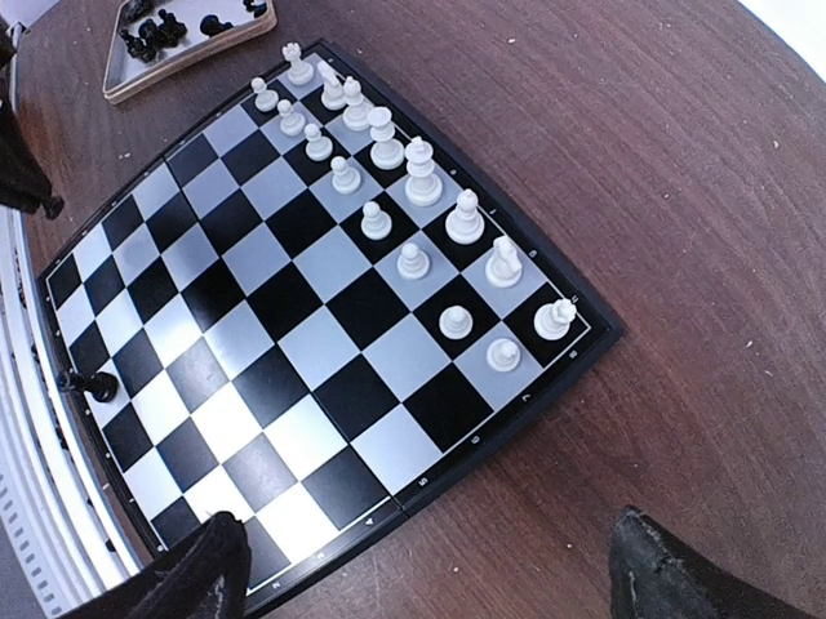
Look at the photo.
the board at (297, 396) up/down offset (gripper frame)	down: 3.7 cm
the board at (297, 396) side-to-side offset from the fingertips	left: 6.2 cm
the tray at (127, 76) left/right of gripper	left
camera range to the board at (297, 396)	20.8 cm
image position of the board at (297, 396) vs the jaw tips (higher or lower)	higher
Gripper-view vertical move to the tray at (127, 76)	up
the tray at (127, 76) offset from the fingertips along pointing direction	30.3 cm
